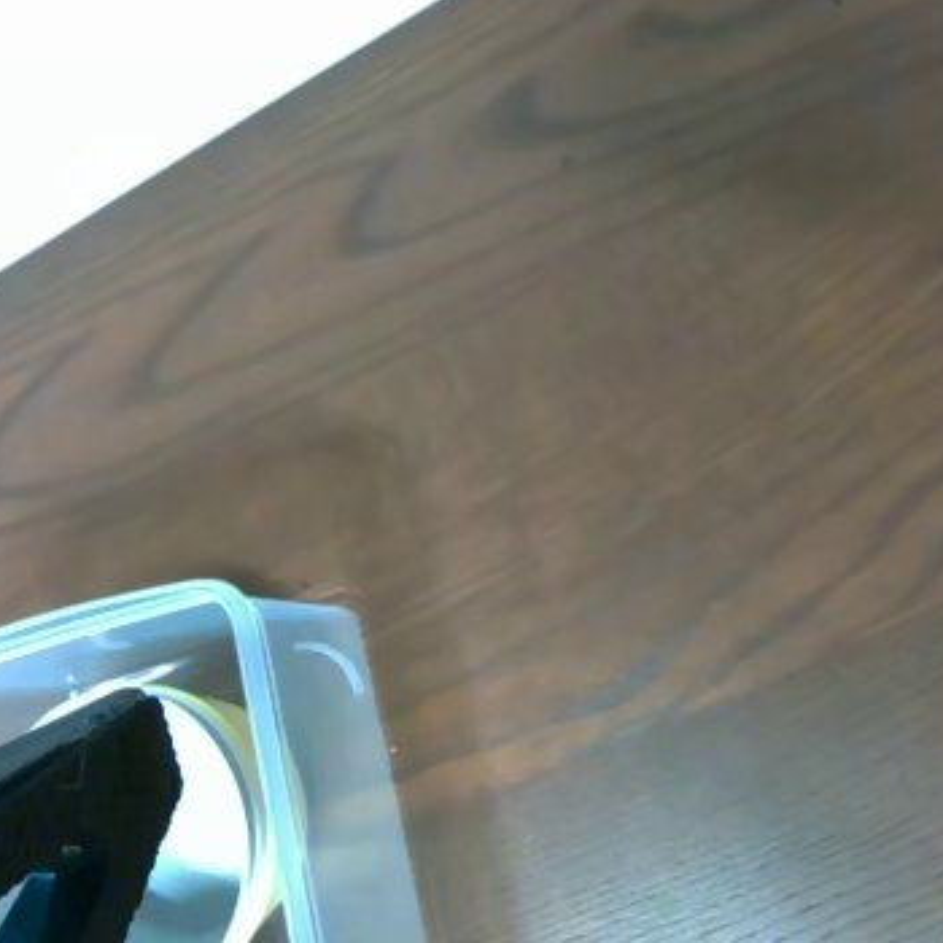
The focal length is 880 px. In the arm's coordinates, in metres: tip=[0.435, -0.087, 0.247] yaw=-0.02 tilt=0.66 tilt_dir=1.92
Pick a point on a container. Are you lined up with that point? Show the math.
Container: pixel (249, 664)
Going straight down, the gripper lands at: (763, 662)
Error right in the image ≈ -0.158 m
Error up in the image ≈ 0.001 m
Image right, in the arm's axes = (cos(yaw), sin(yaw)) = (cos(-0.02), sin(-0.02)) = (1.000, -0.020)
Image up, in the arm's axes = (-sin(yaw), cos(yaw)) = (0.020, 1.000)
Move = error right × image right + error up × image up = -0.158 × (1.000, -0.020) + 0.001 × (0.020, 1.000) = (-0.158, 0.004) m
Target = tip + move = (0.435, -0.087) + (-0.158, 0.004) = (0.277, -0.083) m
Length of the move = √((-0.158)² + 0.004²) = 0.158 m
Lined up (within 0.02 m)? 0.158 ≥ 0.02, so no
